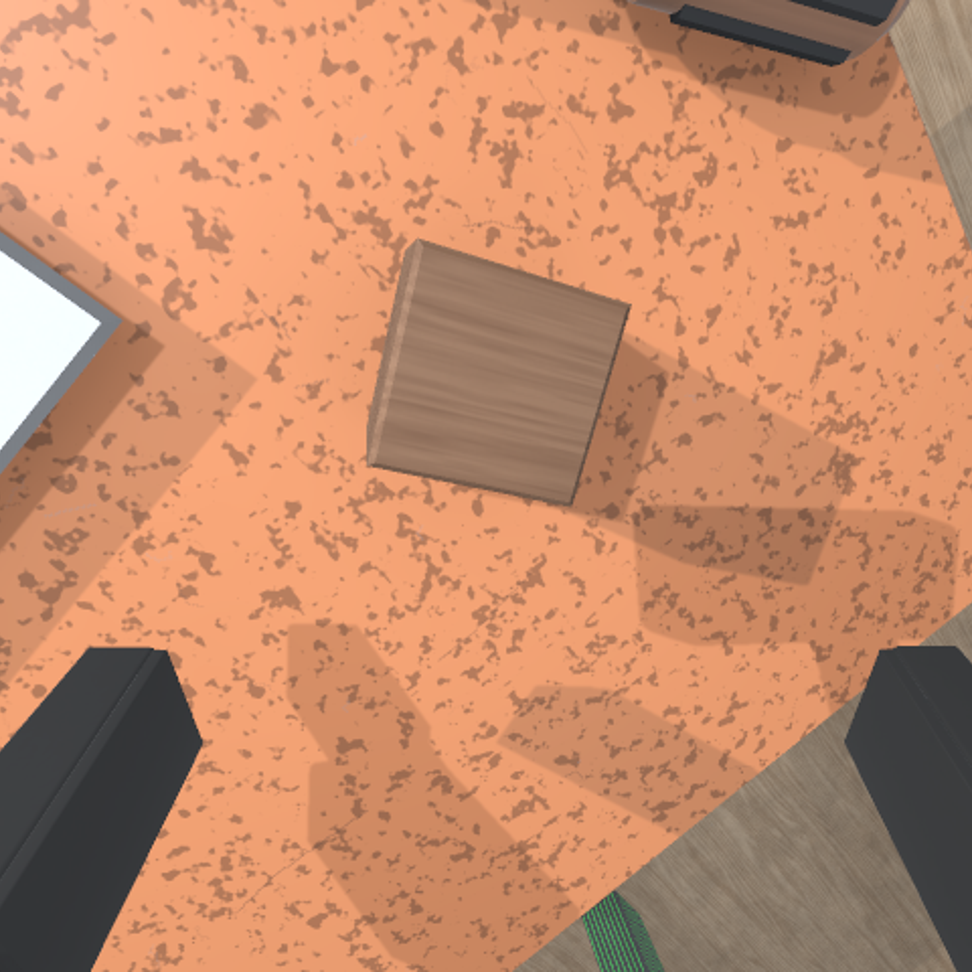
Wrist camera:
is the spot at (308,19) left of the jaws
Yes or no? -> Yes.
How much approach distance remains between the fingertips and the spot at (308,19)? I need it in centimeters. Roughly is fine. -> 6 cm.
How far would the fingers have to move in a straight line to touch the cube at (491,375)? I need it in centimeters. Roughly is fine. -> 5 cm.
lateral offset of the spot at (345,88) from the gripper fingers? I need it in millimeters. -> Left 29 mm.
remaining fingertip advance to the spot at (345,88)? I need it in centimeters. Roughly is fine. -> 6 cm.
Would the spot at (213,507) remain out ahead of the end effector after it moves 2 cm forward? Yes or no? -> Yes.
